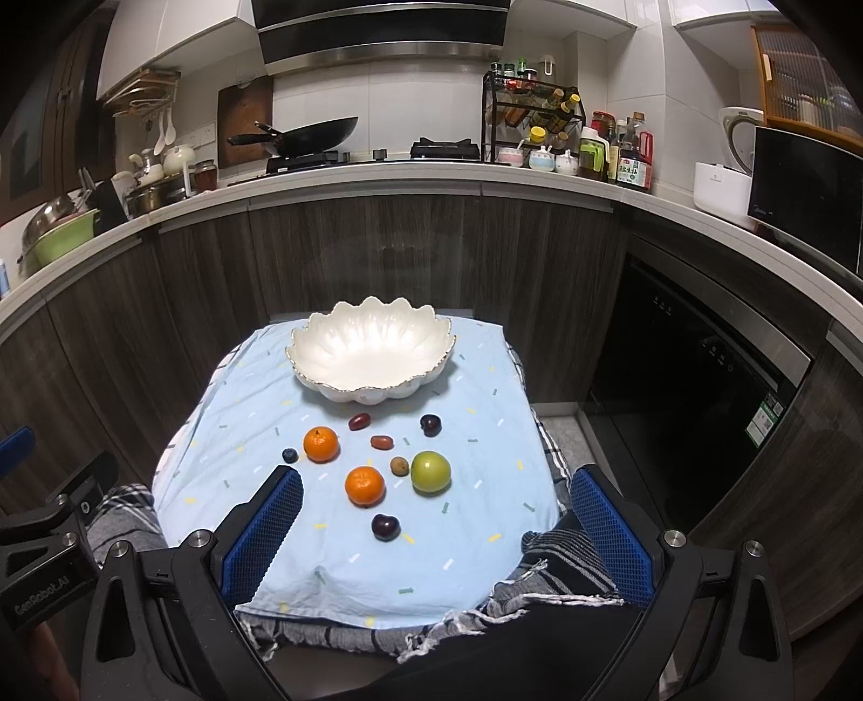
Q: Measured side to side, is the green fruit larger than 2cm?
a: No
b: Yes
A: b
Q: Which sits in front relative to the camera, the green fruit or the wok?
a: the wok
b: the green fruit
A: b
Q: From this vantage point, how far off is the light blue cloth?
a: 32.5cm
b: 70.8cm
A: a
